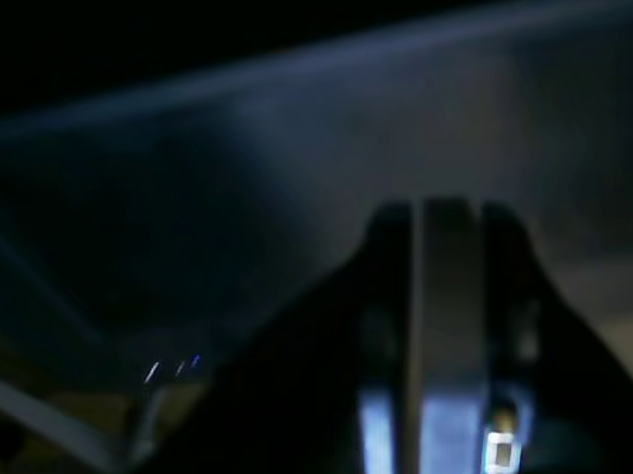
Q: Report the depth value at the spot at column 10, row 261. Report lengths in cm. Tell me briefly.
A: Roughly 43.6 cm.
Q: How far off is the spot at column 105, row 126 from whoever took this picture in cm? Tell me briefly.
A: The depth is 36.0 cm.
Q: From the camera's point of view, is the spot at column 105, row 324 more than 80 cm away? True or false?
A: False
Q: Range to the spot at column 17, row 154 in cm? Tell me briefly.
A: The spot at column 17, row 154 sits about 37.9 cm away.
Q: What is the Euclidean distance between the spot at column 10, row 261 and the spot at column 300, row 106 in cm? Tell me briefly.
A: About 19.3 cm, straight-line.
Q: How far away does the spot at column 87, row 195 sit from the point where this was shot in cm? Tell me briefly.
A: 39.4 cm, roughly.
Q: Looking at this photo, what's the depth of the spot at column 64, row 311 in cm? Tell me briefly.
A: Maybe 46.2 cm.
